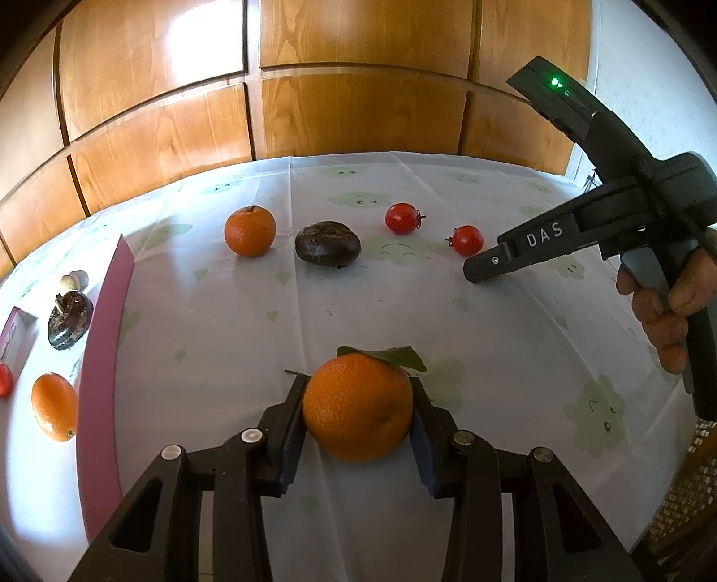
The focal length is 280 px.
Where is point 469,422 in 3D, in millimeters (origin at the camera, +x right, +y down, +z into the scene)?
(52, 51, 113)

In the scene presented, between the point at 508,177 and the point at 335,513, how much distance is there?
53.5cm

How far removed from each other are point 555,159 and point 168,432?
84.1cm

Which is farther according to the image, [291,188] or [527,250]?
[291,188]

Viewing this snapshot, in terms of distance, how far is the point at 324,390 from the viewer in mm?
87

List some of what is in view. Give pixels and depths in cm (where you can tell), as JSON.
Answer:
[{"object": "white tablecloth", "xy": [516, 358], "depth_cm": 13.9}, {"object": "dark brown fruit", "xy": [327, 244], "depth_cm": 16.9}, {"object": "pink-rimmed tray", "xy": [105, 340]}, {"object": "leafy orange", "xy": [357, 408], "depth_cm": 8.3}, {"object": "red fruit", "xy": [5, 379]}]

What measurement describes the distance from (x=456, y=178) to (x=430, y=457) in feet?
1.27

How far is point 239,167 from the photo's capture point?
0.35 metres

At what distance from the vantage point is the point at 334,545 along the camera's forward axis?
0.244 feet

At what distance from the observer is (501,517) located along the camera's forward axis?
4.2cm

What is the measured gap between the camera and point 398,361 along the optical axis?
0.10 meters

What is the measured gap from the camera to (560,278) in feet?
0.66

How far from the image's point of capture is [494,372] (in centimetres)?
13.2

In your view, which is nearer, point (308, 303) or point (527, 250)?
point (527, 250)

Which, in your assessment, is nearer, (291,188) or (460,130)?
(291,188)

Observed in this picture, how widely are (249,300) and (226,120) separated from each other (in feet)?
1.20

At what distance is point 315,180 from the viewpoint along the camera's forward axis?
0.31 metres

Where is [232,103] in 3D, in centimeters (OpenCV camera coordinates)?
(-19.3, -32.6, 30.4)
